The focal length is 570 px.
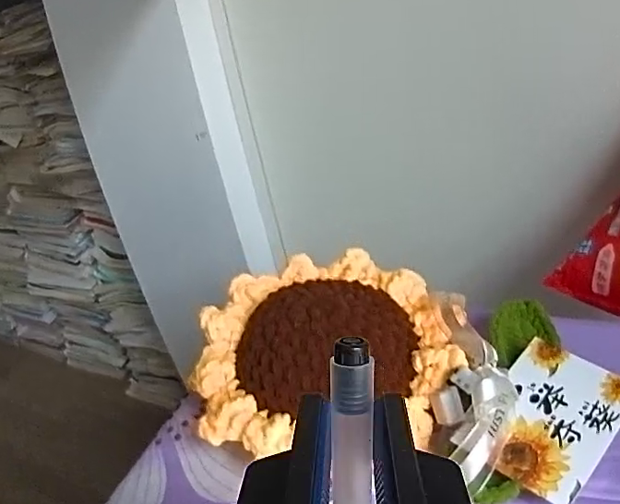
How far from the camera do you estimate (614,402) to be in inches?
12.98

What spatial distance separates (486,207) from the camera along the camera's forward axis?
64.6 cm

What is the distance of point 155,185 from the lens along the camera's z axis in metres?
0.758

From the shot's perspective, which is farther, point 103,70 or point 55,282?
point 55,282

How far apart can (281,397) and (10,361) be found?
137.6 centimetres

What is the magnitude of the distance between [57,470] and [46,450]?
0.252ft

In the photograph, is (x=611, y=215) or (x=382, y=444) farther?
(x=611, y=215)

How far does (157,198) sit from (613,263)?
1.908 feet

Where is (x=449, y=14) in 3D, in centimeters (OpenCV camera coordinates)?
(14.1, -24.6, 53.9)

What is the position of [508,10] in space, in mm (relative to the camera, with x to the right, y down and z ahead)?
(196, -244, 511)

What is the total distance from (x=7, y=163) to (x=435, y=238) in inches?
34.71

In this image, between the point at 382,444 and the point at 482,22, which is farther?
the point at 482,22

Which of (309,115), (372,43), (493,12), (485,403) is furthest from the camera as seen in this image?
(309,115)

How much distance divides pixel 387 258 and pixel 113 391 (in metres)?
0.833

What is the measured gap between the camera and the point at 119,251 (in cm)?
103.8

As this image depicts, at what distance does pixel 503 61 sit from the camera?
54.3 cm

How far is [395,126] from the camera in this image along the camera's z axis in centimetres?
63.9

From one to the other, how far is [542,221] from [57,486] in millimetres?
1065

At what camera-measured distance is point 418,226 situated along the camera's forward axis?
0.701 metres

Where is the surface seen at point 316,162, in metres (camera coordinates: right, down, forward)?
(0.008, -0.112, 0.712)

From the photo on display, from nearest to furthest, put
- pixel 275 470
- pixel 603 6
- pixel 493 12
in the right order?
1. pixel 275 470
2. pixel 603 6
3. pixel 493 12

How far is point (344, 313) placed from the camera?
15.27 inches

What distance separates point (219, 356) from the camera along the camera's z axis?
0.418 m
